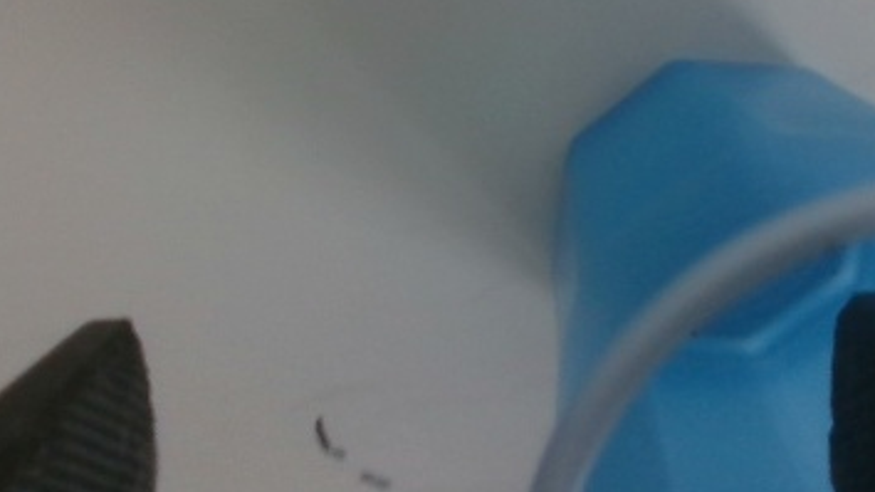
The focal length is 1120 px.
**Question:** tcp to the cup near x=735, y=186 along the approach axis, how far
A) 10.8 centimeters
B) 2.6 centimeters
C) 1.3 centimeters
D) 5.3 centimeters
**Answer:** D)

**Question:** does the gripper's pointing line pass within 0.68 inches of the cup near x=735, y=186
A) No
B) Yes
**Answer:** A)

